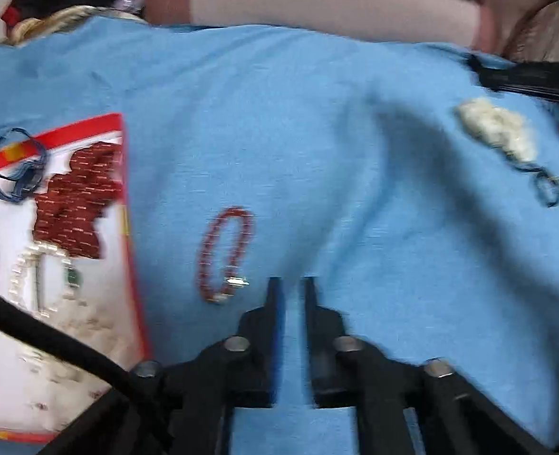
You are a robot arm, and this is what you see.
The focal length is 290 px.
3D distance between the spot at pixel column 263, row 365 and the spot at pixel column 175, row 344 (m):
0.116
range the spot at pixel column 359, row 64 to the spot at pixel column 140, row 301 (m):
0.403
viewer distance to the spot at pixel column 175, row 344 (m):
0.170
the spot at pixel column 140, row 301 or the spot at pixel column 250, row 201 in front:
spot at pixel column 140, row 301
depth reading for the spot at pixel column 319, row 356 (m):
0.083
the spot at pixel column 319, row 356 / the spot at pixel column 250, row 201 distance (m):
0.162
